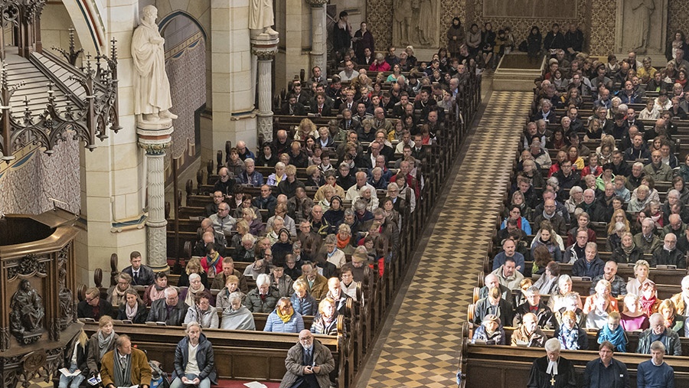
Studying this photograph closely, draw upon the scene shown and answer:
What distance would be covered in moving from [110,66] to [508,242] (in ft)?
20.5

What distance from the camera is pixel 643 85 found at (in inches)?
1064

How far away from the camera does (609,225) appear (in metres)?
18.6

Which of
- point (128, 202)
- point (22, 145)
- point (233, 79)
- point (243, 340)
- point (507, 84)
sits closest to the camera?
point (22, 145)

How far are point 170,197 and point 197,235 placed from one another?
3470 millimetres

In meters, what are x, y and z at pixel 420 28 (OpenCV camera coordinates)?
(1.63, -3.57, 33.78)

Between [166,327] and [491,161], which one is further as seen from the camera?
[491,161]

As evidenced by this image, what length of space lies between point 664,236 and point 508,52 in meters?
16.0

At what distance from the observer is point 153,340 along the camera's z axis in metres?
15.5

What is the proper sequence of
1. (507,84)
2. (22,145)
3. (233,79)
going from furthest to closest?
(507,84), (233,79), (22,145)

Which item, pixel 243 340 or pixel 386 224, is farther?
pixel 386 224

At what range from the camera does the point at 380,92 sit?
26405 mm

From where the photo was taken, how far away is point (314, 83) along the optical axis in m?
26.4

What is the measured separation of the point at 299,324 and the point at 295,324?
1.9 inches

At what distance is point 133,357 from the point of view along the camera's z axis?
14.5m

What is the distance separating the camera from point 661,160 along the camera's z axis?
21363mm

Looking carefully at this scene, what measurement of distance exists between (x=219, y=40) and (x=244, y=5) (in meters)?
0.67

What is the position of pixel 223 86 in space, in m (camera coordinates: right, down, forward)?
(-1.82, -1.63, 23.40)

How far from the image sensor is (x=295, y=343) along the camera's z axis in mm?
15010

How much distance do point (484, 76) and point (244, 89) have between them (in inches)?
391

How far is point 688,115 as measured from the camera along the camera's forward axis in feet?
82.7

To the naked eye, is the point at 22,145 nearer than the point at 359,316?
Yes

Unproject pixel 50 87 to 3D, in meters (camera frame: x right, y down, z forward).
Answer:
(-2.13, -0.77, 11.11)
